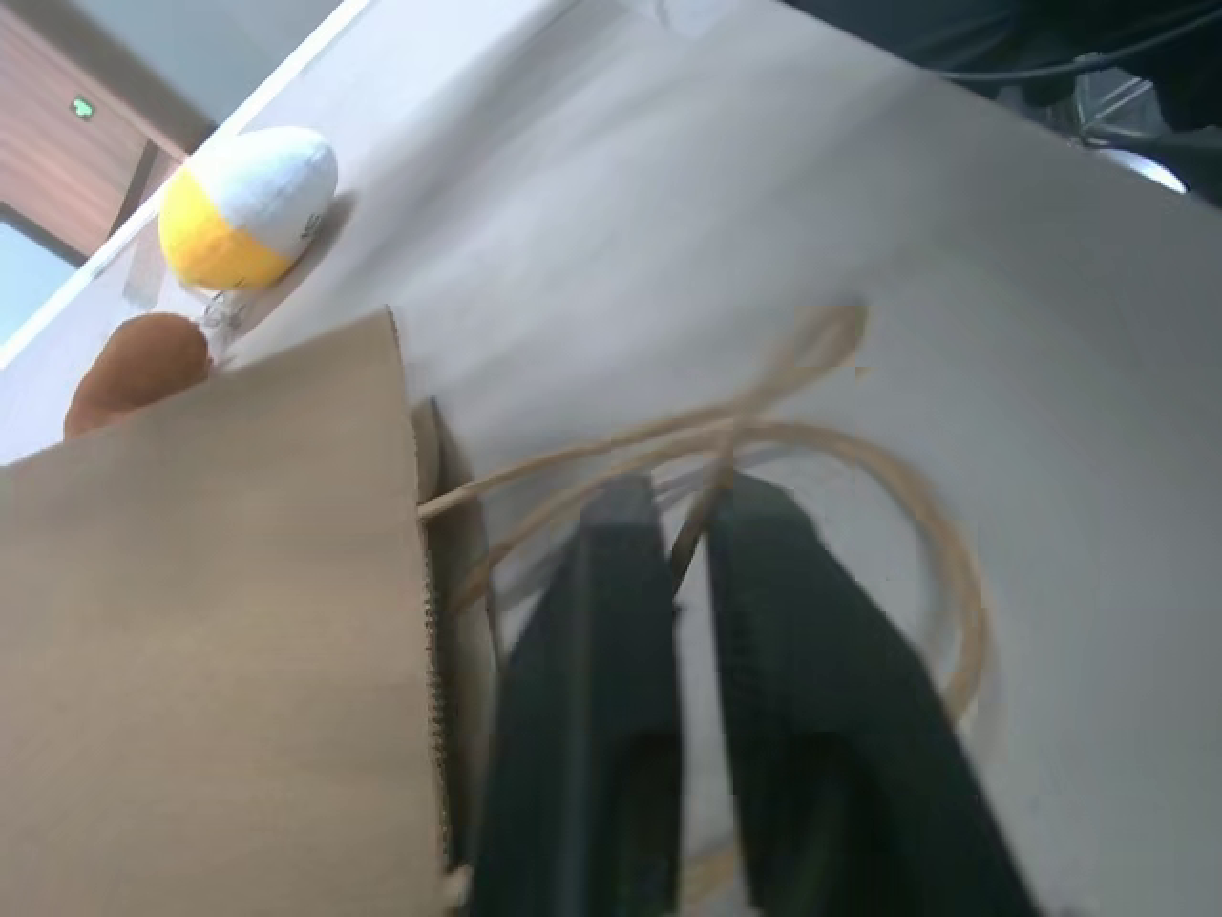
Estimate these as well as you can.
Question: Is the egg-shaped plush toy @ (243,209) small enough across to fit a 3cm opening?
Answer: no

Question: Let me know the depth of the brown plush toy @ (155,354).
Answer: 32.3cm

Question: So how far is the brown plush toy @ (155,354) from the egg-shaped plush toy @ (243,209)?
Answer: 7.4cm

